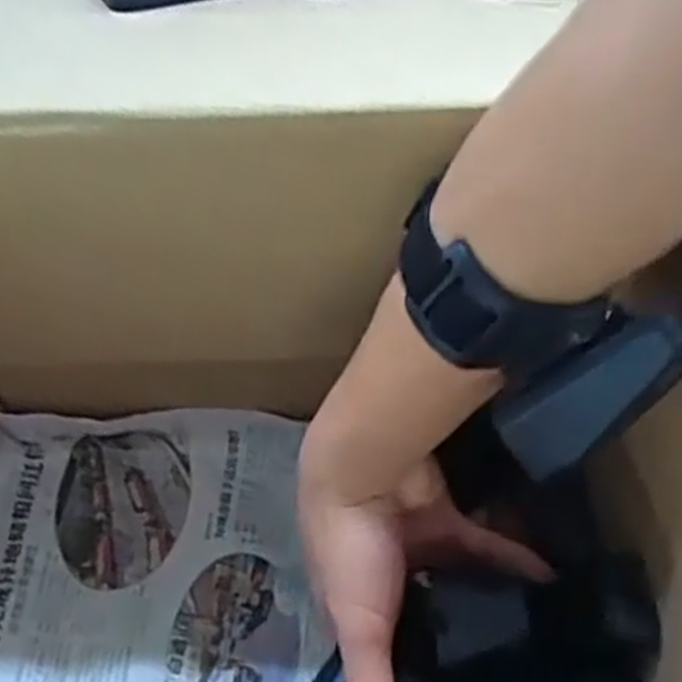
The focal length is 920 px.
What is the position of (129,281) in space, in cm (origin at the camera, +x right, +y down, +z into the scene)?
(-9.2, -2.6, 40.3)

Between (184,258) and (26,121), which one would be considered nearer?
(26,121)

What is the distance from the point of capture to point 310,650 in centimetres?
48.8

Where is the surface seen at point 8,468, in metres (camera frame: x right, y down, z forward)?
(-0.196, 0.075, 0.540)

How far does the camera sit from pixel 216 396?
19.23 inches

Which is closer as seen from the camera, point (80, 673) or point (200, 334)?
point (200, 334)

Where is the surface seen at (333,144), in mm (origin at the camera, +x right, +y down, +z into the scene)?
(-3, -69, 331)

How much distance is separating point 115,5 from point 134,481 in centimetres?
26.7

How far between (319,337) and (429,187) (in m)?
0.118

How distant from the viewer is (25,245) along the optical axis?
381 mm

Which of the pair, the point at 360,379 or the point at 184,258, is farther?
the point at 184,258

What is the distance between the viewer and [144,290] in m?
0.407

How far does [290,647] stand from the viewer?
1.599 ft

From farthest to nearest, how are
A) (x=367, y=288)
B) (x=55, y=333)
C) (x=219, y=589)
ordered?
(x=219, y=589), (x=55, y=333), (x=367, y=288)

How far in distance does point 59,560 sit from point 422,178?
31.5cm

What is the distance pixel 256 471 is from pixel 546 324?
27.5 cm

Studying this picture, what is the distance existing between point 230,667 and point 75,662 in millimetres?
82

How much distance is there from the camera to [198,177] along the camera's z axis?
1.129ft

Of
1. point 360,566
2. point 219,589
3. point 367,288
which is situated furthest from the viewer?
point 219,589

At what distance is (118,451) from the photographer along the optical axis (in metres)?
0.542

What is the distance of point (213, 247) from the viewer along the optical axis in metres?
0.379

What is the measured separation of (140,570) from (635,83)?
0.373 metres

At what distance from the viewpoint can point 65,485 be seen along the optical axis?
537mm
